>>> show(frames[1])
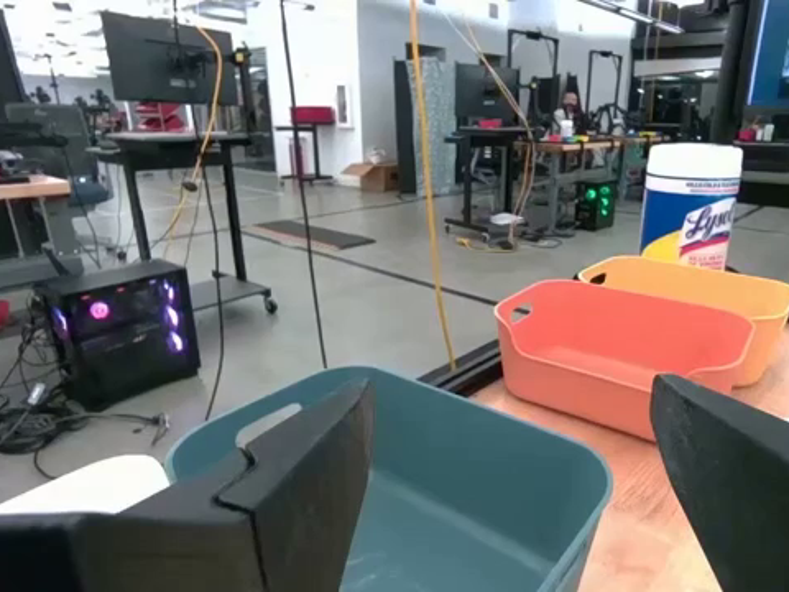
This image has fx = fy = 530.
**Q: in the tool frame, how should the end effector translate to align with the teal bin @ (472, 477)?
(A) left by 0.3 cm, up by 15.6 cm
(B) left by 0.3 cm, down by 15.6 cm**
(B)

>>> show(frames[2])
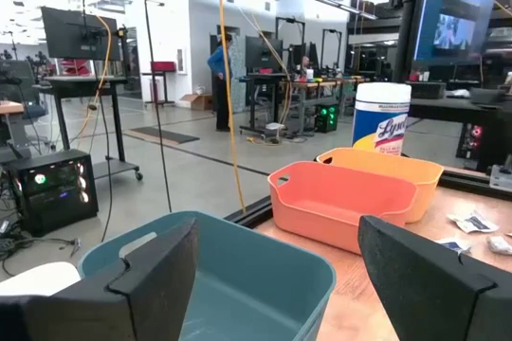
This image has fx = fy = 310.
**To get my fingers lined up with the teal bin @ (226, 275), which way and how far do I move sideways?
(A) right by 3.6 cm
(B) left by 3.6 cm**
(B)

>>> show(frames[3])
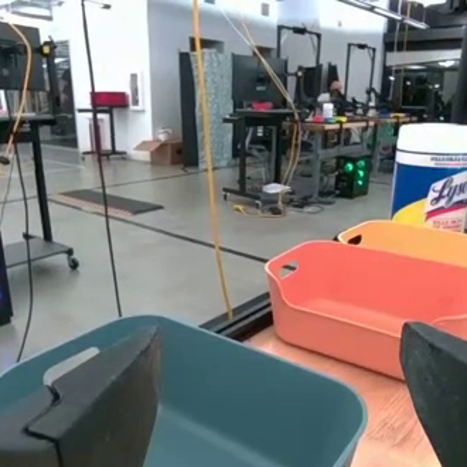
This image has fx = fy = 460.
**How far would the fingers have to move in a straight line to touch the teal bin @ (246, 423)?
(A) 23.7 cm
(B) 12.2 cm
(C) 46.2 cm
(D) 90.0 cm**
(A)

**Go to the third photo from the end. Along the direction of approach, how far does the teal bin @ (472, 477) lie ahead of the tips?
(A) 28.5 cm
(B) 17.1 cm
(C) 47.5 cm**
(B)

